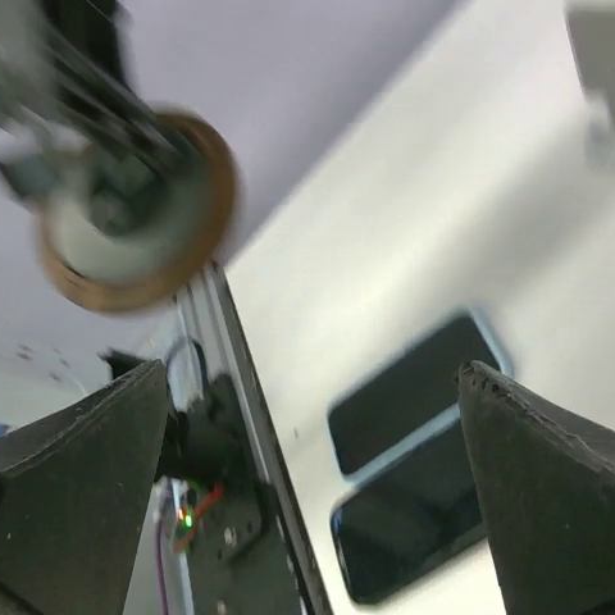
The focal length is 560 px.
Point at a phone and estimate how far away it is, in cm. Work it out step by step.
Pixel: (409, 522)
Edges: (381, 472), (440, 565)
Size in the image = √((440 - 381)² + (565 - 472)²) = 110 px
True size ≈ 7.3 cm
Depth = focal length × true size / size in the image = 560 × 7.3 / 110 = 37.2 cm
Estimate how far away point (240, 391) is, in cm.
56.9
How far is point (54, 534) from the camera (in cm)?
8.4
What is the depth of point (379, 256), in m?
0.516
